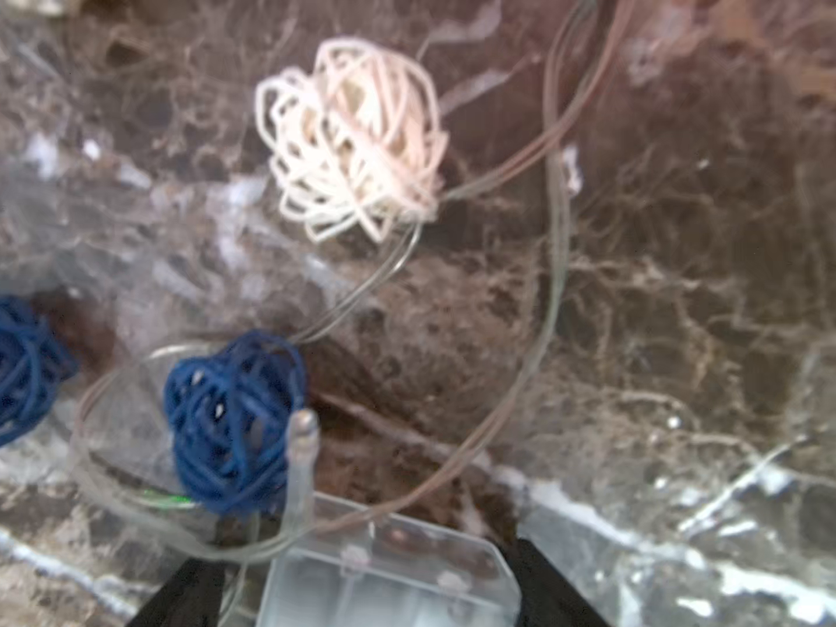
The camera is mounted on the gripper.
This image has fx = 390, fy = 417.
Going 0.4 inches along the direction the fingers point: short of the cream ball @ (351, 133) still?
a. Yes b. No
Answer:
a
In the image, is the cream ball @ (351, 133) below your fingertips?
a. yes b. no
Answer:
b
